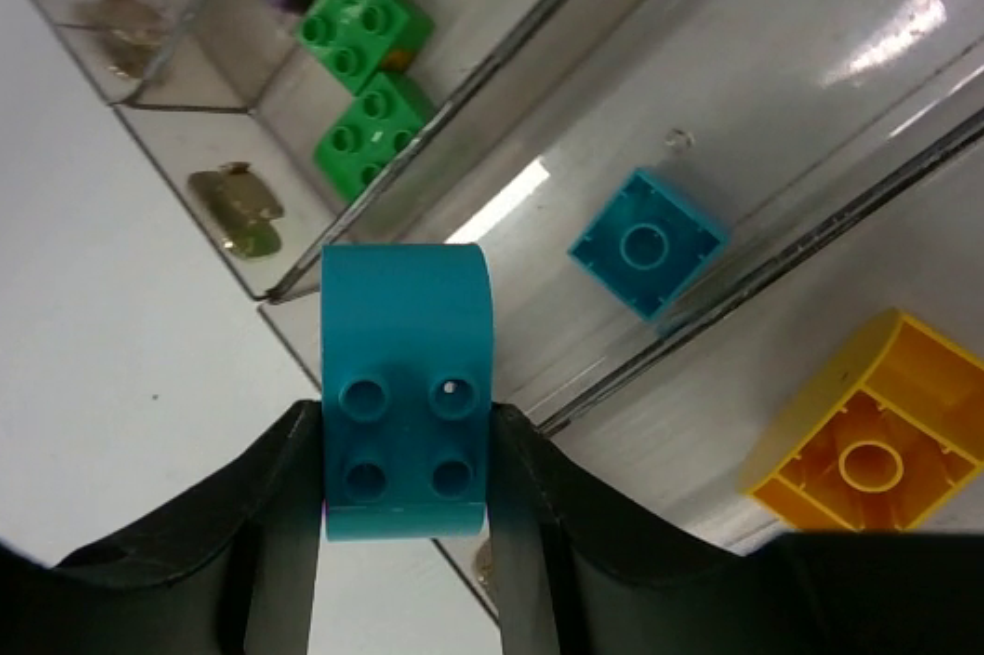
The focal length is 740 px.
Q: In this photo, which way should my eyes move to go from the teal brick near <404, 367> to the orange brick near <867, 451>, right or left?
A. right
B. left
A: A
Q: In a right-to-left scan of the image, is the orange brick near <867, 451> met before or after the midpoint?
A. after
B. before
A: B
